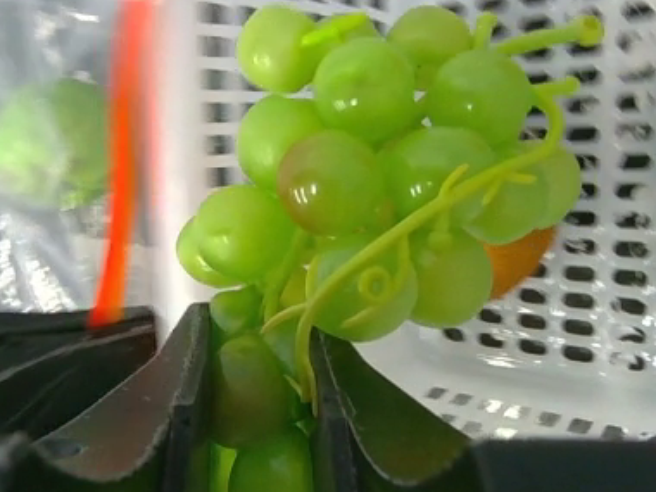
Operator: I want the one farther from the camera, pixel <439, 259> or pixel <584, 287>.
Robot: pixel <584, 287>
Operator: Is pixel <347, 35> nearer to the camera than pixel <178, 441>, or the other way round?
Robot: pixel <178, 441>
Operator: Which lies at the greater depth: pixel <206, 56> or pixel <311, 479>?
Robot: pixel <206, 56>
